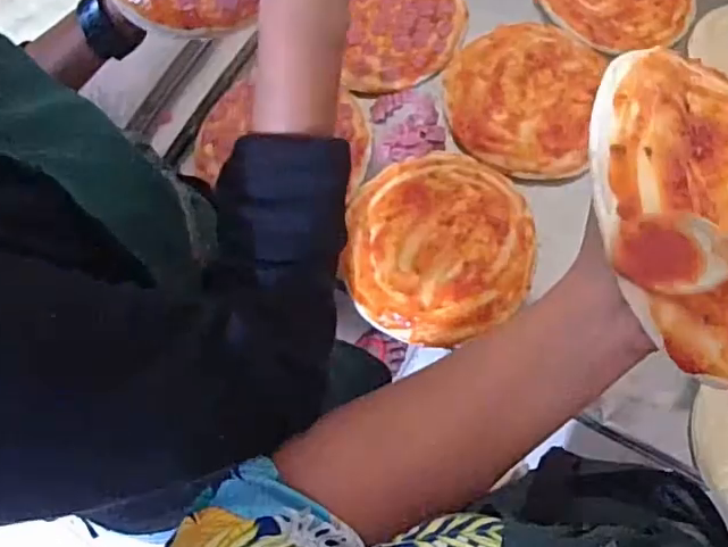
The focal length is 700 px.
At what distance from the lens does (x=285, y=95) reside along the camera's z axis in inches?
13.71

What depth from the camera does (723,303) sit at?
0.30 m

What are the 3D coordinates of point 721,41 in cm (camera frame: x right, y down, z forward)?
(40.6, -28.8, 72.1)

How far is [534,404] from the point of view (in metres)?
0.32

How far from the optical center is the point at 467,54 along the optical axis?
77.4 centimetres

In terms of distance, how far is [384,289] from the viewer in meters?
0.70

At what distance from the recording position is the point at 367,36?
78.6 cm

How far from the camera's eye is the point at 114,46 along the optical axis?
0.51m

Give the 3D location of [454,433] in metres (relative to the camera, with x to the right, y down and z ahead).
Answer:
(0.042, 0.077, 0.328)

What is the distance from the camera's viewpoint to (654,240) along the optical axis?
28.6 cm

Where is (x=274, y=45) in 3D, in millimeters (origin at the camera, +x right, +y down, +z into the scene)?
(-51, -115, 344)

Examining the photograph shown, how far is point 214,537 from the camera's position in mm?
298
